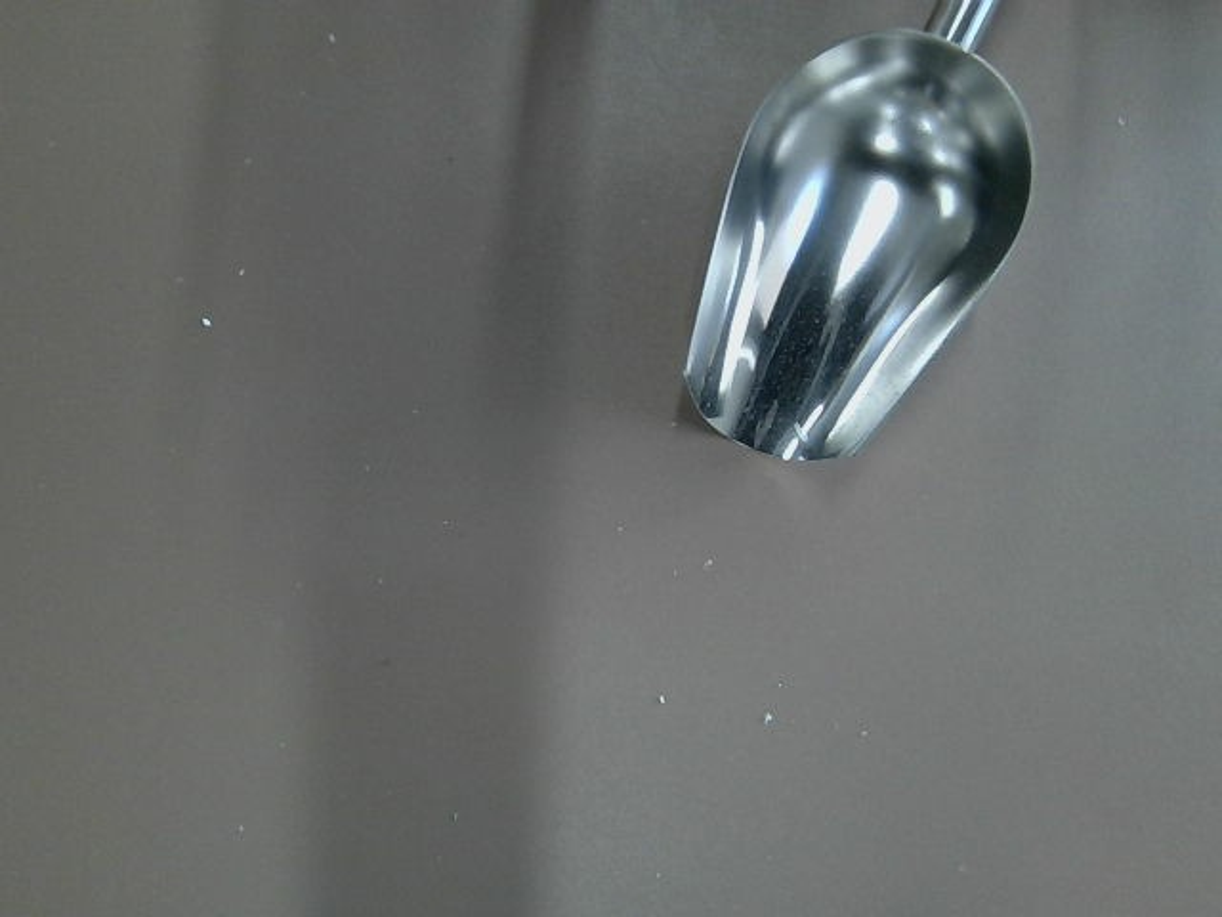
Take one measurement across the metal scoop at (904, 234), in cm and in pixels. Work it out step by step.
Physical span: about 9.5 cm
Edge pixels: (731, 183), (1001, 264)
Span in the image = sqrt((1001 - 731)^2 + (264 - 183)^2) = 282 px
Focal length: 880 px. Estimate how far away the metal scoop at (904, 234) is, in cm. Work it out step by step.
Distance from the camera = focal length * physical span / span in the image = 880 * 9.5 / 282 = 29.6 cm
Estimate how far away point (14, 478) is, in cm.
33.9
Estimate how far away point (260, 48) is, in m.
0.335
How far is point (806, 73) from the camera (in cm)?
29.0
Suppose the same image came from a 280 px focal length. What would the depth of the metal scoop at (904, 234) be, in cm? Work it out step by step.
Distance from the camera = focal length * physical span / span in the image = 280 * 9.5 / 282 = 9.4 cm
